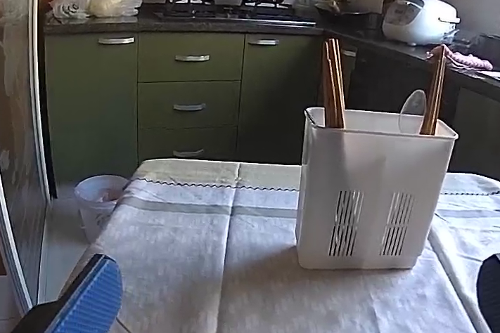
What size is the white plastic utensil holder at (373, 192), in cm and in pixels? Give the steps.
Real size: about 16.3 cm
Edges: (367, 267), (382, 113)
Apparent size = sqrt((382 - 367)^2 + (267 - 113)^2) = 155 px
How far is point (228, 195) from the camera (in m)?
0.568
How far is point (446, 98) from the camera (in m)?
1.349
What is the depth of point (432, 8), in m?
1.710
